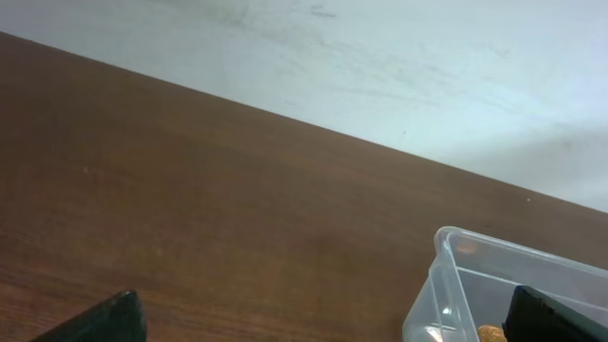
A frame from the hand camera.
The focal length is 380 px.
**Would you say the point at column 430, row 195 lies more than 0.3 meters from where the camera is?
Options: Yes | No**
Yes

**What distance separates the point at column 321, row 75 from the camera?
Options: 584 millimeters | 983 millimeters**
584 millimeters

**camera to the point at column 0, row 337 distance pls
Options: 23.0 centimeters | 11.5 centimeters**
23.0 centimeters

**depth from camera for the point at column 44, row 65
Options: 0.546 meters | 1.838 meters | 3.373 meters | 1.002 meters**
0.546 meters

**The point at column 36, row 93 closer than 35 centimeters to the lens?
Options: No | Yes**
No

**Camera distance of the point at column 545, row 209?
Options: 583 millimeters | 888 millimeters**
583 millimeters

